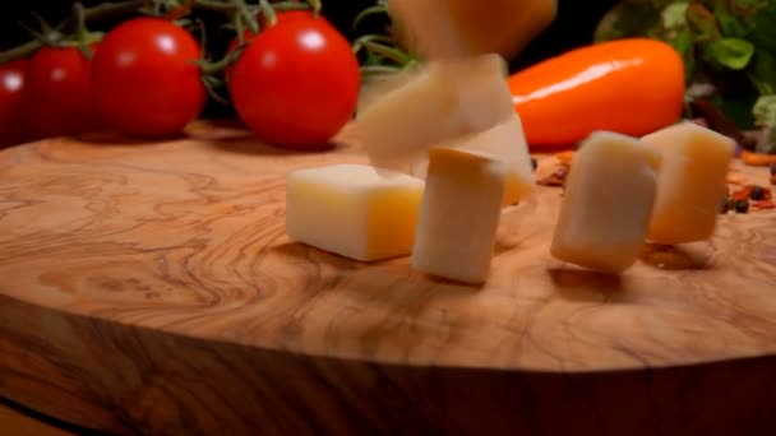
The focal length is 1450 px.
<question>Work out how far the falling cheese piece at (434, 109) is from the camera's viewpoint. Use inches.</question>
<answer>12.1in</answer>
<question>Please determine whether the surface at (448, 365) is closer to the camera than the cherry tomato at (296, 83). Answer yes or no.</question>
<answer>Yes</answer>
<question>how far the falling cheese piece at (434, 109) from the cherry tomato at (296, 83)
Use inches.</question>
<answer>5.0in</answer>
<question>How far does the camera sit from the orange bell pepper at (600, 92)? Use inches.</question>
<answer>17.8in</answer>
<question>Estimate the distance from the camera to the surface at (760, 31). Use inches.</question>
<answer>18.8in</answer>
